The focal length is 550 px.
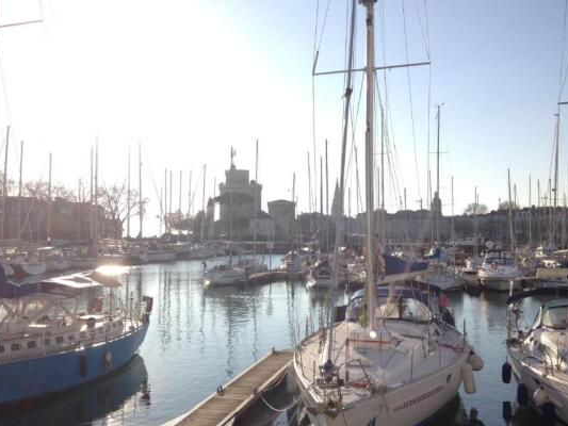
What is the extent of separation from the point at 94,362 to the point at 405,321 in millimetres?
11367

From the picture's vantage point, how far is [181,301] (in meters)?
46.2

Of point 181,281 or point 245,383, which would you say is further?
point 181,281

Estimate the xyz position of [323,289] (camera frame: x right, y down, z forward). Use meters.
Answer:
(3.72, 7.20, 52.00)

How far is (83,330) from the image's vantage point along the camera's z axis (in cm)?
2052

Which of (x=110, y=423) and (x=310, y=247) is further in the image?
(x=310, y=247)

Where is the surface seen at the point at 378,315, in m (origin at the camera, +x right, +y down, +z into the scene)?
(2.78, 3.01, 16.14)

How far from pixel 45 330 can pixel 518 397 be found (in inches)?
608

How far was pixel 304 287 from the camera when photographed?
57.6 m

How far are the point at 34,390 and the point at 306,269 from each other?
49.1 metres

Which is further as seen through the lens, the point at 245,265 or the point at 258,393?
the point at 245,265

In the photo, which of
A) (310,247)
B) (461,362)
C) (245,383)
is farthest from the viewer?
(310,247)

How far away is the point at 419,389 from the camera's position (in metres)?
12.4

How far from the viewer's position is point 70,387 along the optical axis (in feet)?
62.7

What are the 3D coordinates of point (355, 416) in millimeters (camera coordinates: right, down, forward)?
(1379, 3941, 10639)

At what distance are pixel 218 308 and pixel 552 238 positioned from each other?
4970cm

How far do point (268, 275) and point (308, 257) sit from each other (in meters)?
9.90

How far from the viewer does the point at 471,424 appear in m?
16.3

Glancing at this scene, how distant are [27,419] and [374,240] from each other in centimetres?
1192

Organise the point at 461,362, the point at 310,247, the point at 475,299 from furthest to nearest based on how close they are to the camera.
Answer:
the point at 310,247 > the point at 475,299 > the point at 461,362

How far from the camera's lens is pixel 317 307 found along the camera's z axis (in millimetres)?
43621

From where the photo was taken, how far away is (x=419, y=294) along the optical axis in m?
19.0

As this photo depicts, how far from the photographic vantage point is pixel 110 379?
2132cm
